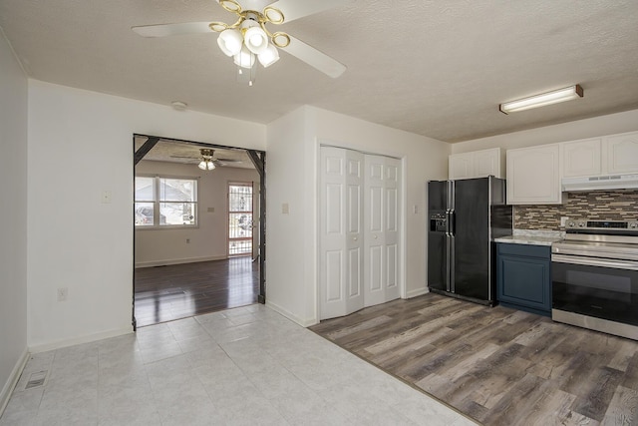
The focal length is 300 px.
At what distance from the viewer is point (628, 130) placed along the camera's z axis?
136 inches

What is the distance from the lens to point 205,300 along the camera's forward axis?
4215mm

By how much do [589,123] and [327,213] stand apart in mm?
3412

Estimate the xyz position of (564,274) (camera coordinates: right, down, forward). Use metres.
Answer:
(2.71, 0.68, 3.35)

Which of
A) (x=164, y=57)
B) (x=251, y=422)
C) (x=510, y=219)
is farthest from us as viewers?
(x=510, y=219)

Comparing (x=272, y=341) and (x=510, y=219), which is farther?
(x=510, y=219)

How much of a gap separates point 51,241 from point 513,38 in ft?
13.4

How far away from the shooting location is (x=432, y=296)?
176 inches

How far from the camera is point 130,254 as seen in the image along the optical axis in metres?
3.16

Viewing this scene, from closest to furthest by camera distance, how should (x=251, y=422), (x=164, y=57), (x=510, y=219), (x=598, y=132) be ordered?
(x=251, y=422)
(x=164, y=57)
(x=598, y=132)
(x=510, y=219)

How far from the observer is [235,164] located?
7.23 m

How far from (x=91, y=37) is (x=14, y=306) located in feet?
6.69

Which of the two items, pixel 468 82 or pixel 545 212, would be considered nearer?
pixel 468 82

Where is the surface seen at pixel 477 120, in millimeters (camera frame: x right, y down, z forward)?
(1987, -1166, 3820)

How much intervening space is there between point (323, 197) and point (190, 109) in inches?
71.1

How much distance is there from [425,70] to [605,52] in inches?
48.3

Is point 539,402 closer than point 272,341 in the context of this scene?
Yes

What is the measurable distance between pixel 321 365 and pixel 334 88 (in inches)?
96.6

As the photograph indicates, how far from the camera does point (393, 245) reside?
14.1 ft

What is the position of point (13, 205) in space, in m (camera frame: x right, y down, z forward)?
(-2.30, -0.06, 2.29)

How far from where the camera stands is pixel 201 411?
1.92 metres

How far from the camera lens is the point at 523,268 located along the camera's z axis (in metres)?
3.74

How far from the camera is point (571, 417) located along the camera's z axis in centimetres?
188
